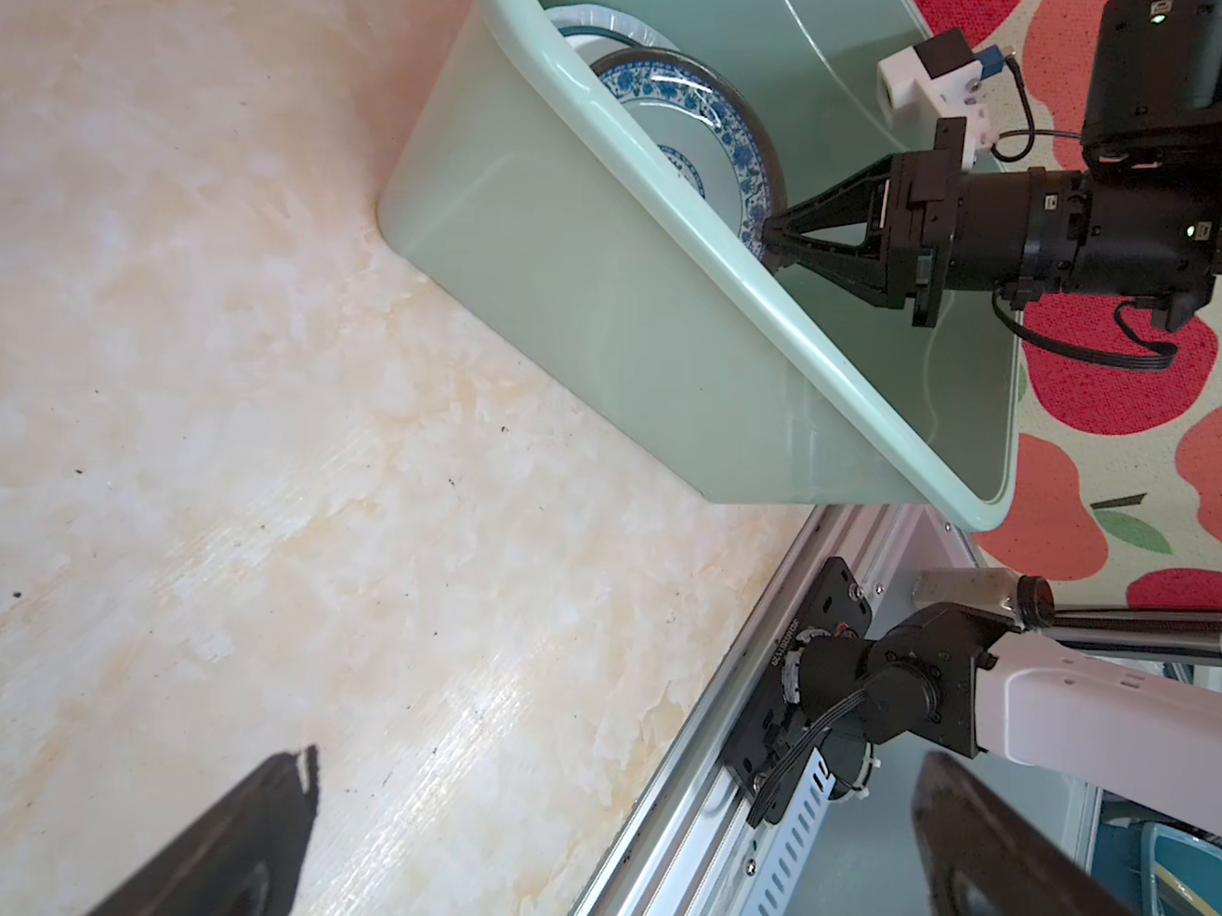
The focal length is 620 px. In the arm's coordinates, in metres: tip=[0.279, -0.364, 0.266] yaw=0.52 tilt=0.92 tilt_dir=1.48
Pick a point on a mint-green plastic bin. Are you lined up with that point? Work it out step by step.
Mint-green plastic bin: at (787, 393)
Where the gripper would land if lowered straight down: (288, 657)
Error right in the picture ~ 0.165 m
Error up in the picture ~ 0.109 m
Picture right, in the arm's axes = (cos(yaw), sin(yaw)) = (cos(0.52), sin(0.52)) = (0.868, 0.497)
Picture up, in the arm's axes = (-sin(yaw), cos(yaw)) = (-0.497, 0.868)
Move = error right * picture right + error up * picture up = 0.165 * (0.868, 0.497) + 0.109 * (-0.497, 0.868) = (0.089, 0.177) m
New position = tip + move = (0.279, -0.364) + (0.089, 0.177) = (0.368, -0.187) m
Distance to move = sqrt(0.089**2 + 0.177**2) = 0.198 m
Lined up (within 0.02 m)? 0.198 >= 0.02, so no
